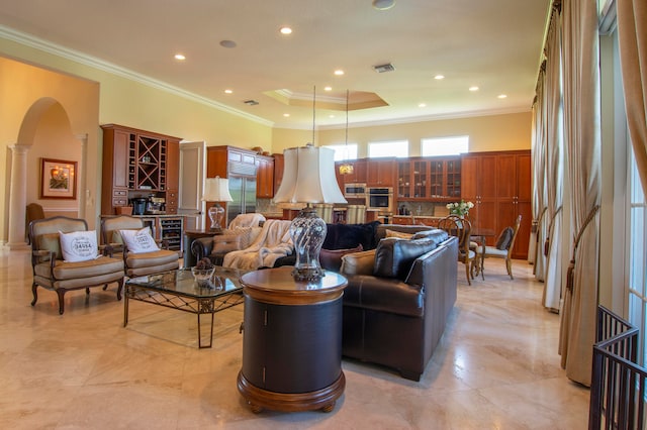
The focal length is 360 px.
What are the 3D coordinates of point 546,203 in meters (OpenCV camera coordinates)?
(3.02, -0.16, 4.89)

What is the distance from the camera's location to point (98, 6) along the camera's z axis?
4098 millimetres

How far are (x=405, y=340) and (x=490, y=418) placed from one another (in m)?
0.60

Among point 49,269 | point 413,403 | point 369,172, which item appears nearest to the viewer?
point 413,403

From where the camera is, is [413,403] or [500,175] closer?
[413,403]

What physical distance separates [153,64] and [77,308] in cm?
404

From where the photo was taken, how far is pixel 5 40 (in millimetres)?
4816

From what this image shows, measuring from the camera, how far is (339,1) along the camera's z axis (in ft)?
12.6

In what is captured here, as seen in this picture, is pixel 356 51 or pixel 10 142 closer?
pixel 356 51

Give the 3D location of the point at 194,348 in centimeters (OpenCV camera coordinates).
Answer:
(-97, 101, 272)

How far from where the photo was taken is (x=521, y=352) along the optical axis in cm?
277

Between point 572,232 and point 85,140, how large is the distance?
6952mm

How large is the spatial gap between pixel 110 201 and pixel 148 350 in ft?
13.4

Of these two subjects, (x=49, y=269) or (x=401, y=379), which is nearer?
(x=401, y=379)

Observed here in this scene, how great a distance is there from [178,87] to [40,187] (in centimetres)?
473

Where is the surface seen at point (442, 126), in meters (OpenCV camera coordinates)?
(2.86, -2.13, 8.69)

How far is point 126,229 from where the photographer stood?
478cm

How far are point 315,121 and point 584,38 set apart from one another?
7639 millimetres

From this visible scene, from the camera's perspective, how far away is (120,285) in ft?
13.1

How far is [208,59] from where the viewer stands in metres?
5.54

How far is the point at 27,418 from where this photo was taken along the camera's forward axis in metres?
1.81

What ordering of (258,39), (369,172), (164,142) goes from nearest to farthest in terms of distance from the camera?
(258,39) → (164,142) → (369,172)

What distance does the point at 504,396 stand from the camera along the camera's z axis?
6.98 ft
